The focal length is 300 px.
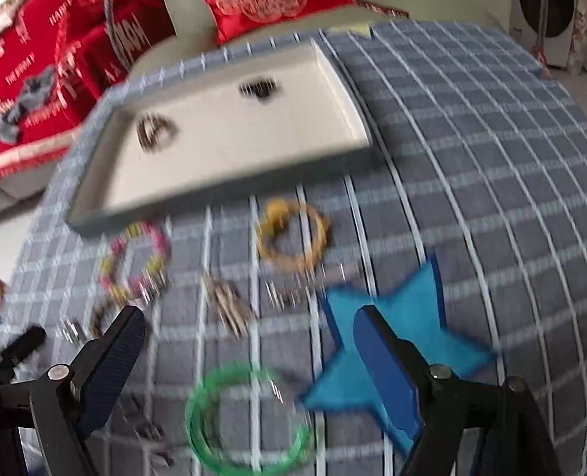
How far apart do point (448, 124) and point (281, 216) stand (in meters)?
0.19

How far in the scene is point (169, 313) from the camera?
0.679 feet

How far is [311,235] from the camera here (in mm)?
220

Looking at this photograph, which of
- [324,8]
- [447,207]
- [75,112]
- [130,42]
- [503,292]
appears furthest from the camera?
[130,42]

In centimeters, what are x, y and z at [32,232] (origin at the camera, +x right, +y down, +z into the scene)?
(-34.9, -0.5, 29.7)

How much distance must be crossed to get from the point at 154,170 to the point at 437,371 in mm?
305

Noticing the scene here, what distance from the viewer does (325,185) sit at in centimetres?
24.0

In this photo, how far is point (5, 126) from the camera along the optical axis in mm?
780

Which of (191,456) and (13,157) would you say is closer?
(191,456)

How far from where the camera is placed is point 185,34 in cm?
73.6

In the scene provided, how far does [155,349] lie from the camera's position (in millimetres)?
194

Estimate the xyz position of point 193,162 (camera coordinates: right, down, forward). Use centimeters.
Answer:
(-9.8, -7.5, 28.1)

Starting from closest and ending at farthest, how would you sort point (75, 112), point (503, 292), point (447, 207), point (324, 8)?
1. point (503, 292)
2. point (447, 207)
3. point (324, 8)
4. point (75, 112)

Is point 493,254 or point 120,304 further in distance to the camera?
point 120,304

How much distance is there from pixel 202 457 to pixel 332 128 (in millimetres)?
283

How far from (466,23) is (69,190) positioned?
0.69m

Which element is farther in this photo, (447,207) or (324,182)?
(324,182)

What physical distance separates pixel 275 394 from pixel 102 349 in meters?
0.12

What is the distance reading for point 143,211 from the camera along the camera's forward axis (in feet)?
0.78

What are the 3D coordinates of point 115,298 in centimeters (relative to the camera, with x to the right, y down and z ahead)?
(-14.6, 5.2, 21.7)

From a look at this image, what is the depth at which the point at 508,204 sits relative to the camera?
0.655 ft

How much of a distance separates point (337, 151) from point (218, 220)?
11.0 cm

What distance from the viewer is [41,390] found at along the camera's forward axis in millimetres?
52
